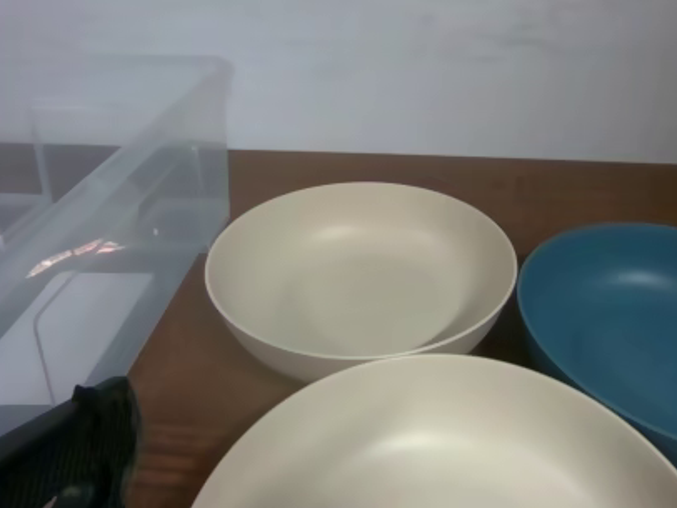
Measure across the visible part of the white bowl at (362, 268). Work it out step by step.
True span ≈ 19.8 cm
Edge pixels: (214, 301), (513, 248)
Apparent span = √((513 − 214)² + (301 − 248)²) = 304 px
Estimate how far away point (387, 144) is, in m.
0.628
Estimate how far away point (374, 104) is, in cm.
60.6
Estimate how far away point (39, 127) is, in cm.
47.9
